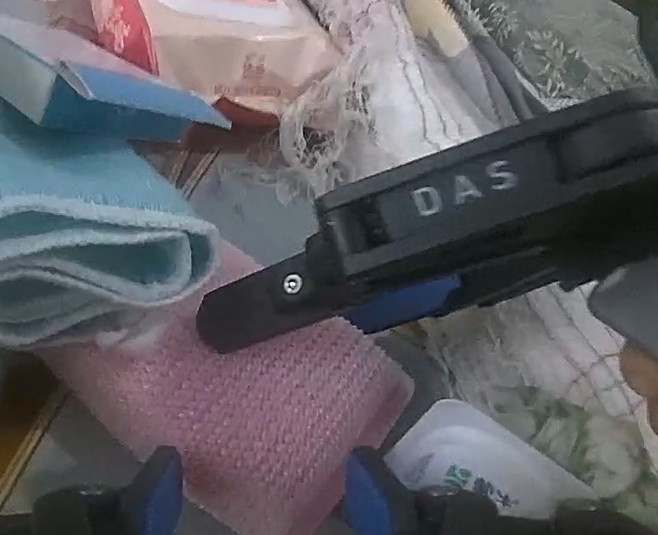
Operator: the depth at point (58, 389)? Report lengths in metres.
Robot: 0.188 m.
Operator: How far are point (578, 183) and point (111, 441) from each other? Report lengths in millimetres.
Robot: I get 150 mm.
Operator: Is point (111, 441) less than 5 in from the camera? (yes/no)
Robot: No.
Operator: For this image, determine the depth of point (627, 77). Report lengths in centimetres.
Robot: Depth: 60.6 cm.
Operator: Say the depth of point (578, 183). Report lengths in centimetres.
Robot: 11.7 cm or so.
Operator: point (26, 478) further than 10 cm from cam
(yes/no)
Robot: Yes.
